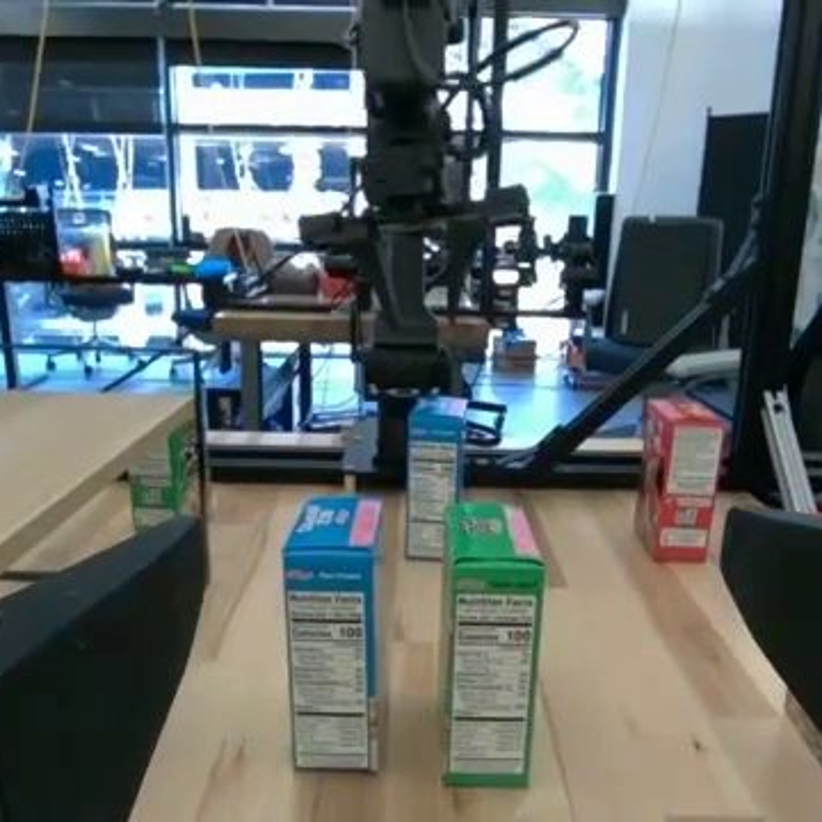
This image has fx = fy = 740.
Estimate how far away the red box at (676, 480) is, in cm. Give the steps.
Real span ≈ 6.4 cm
Edges: (641, 478), (717, 483)
Span in the image = sqrt((717 - 641)^2 + (483 - 478)^2) = 76 px
Distance from the camera = focal length * real span / span in the image = 740 * 6.4 / 76 = 62.3 cm
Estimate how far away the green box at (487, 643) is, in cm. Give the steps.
Real span ≈ 4.6 cm
Edges: (440, 642), (536, 646)
Span in the image = sqrt((536 - 440)^2 + (646 - 642)^2) = 96 px
Distance from the camera = focal length * real span / span in the image = 740 * 4.6 / 96 = 35.5 cm
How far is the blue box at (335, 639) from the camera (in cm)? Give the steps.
Real span ≈ 14.1 cm
Edges: (335, 496), (335, 768)
Span in the image = 768 - 496 = 272 px
Distance from the camera = focal length * real span / span in the image = 740 * 14.1 / 272 = 38.4 cm
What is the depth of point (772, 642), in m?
0.095
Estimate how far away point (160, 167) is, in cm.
459.9
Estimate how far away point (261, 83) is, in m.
4.575
